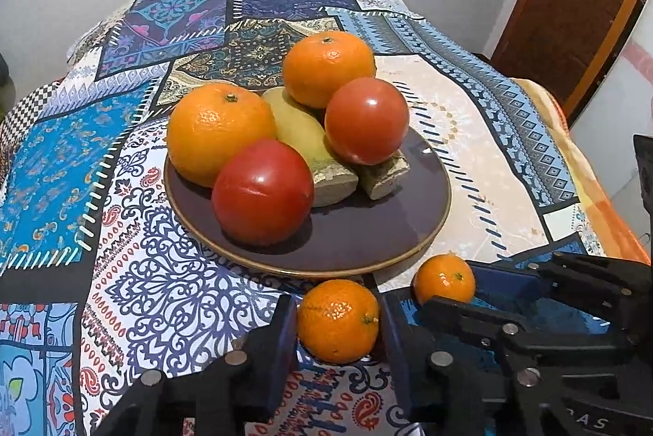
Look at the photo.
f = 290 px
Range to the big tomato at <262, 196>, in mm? 116 mm.
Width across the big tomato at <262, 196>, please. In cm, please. 4.7 cm.
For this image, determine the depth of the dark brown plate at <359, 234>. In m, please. 0.166 m.
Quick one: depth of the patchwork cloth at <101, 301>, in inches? 4.6 in.
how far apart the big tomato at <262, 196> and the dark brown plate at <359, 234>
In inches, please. 2.7 in.
